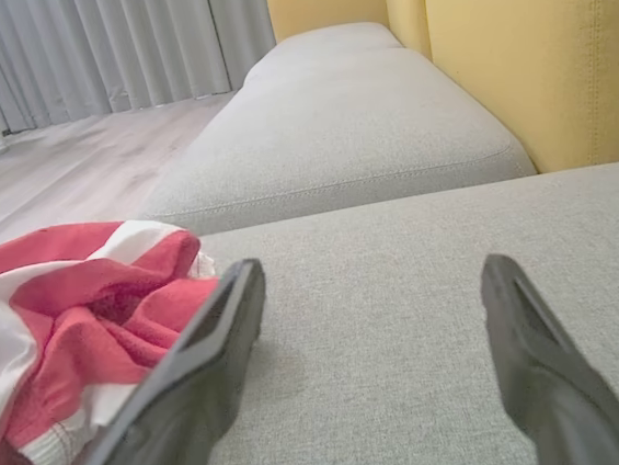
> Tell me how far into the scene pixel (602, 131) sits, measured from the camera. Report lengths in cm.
60.5cm
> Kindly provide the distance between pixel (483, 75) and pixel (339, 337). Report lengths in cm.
81.5cm
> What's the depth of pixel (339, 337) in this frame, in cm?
31.4cm
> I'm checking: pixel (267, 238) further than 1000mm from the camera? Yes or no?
no
